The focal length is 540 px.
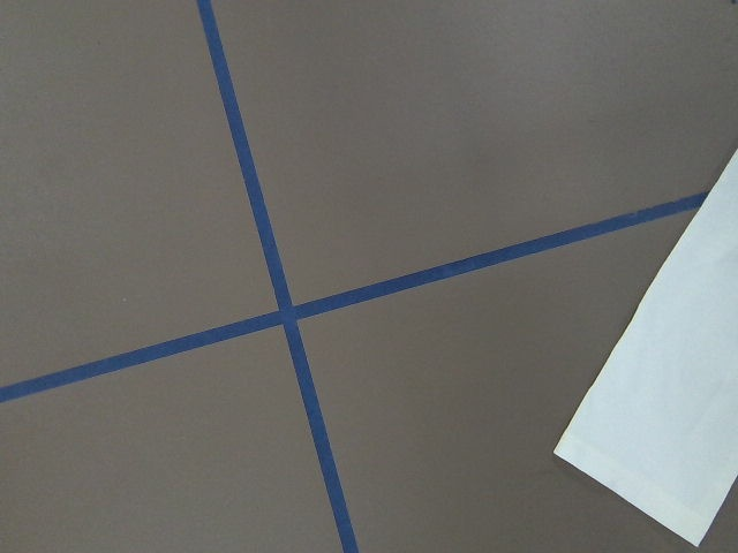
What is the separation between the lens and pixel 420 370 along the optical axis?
1.241 ft

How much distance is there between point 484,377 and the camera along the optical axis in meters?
0.380

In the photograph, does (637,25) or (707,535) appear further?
(637,25)

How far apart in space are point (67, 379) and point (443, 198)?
29.1 centimetres

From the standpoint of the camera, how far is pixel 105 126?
38.5 cm

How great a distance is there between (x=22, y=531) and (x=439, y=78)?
0.429m

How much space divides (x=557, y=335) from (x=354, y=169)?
18.9 centimetres

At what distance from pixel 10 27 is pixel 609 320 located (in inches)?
19.14

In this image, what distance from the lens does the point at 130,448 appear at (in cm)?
36.3

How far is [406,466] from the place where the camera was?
371 millimetres

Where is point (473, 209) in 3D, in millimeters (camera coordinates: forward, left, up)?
(392, -76, 52)

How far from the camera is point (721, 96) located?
41.1cm

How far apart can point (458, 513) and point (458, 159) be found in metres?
0.251

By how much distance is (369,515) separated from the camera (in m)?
0.366

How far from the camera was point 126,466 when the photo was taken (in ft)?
1.188

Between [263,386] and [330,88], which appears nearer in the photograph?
[263,386]

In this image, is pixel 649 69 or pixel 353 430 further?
pixel 649 69

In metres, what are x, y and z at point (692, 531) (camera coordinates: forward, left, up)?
(0.374, -0.227, -0.177)

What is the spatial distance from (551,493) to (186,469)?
0.828 feet

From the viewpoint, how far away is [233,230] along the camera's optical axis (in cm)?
38.2

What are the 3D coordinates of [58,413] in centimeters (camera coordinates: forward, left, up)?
(36.3, 21.1, -9.1)
